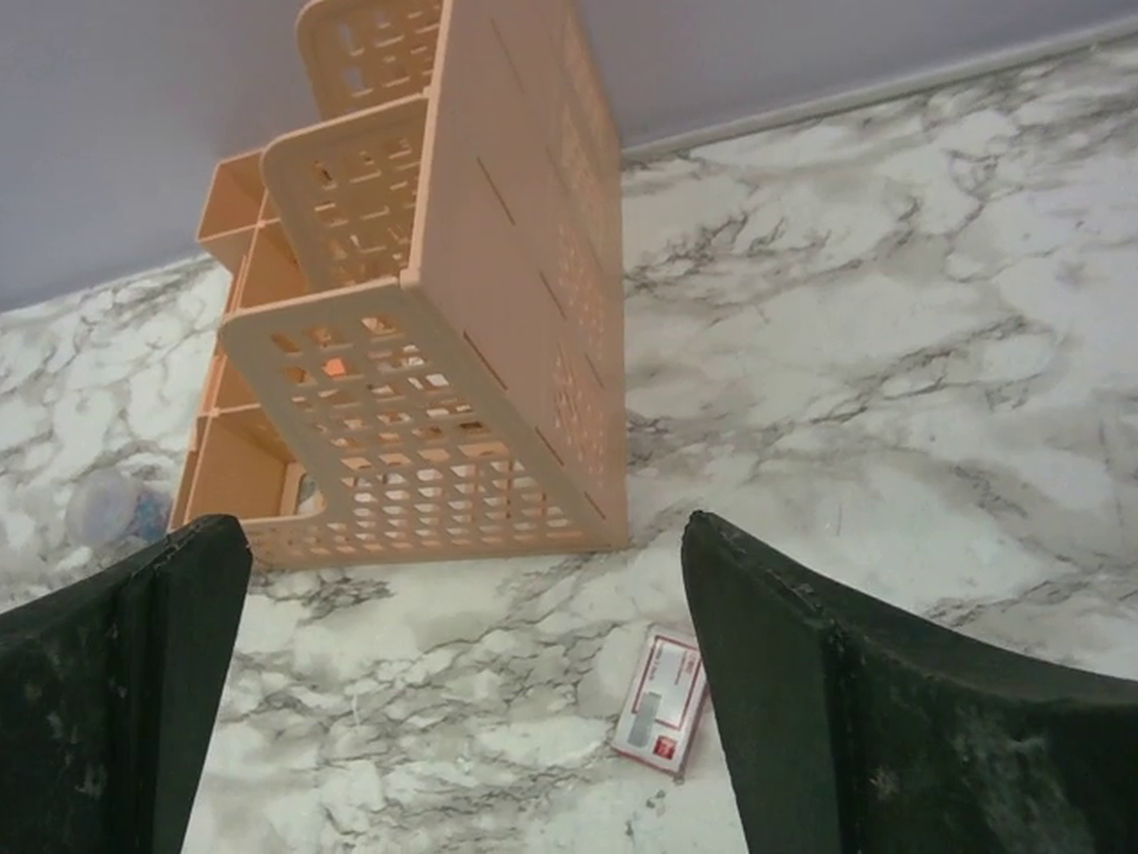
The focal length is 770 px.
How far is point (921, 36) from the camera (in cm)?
50.2
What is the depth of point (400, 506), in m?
0.418
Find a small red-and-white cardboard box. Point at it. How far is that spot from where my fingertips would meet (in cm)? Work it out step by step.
Where the fingertips would meet: at (461, 529), depth ≈ 14.9 cm
Small red-and-white cardboard box: at (669, 689), depth ≈ 41.3 cm
Ahead = object depth - fingertip depth = 41.3 - 14.9 = 26.4 cm
Right of the fingertips ≈ 10.2 cm
Down from the fingertips ≈ 12.0 cm
Distance = sqrt(ahead^2 + right^2 + down^2) = sqrt(26.4^2 + 10.2^2 + 12.0^2) = 30.7 cm
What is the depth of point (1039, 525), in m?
0.381
